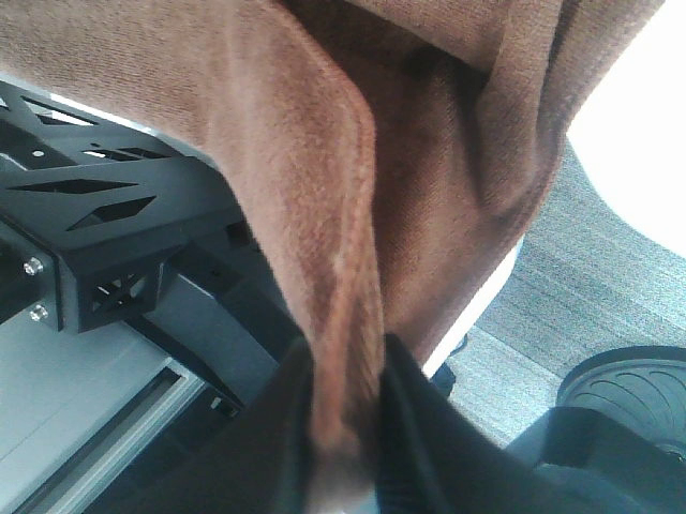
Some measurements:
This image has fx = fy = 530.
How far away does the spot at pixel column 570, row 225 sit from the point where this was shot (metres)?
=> 0.79 meters
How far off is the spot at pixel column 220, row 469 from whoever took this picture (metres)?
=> 0.07 meters
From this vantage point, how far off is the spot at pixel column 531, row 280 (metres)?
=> 0.86 meters
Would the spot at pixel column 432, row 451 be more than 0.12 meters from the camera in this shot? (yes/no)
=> No
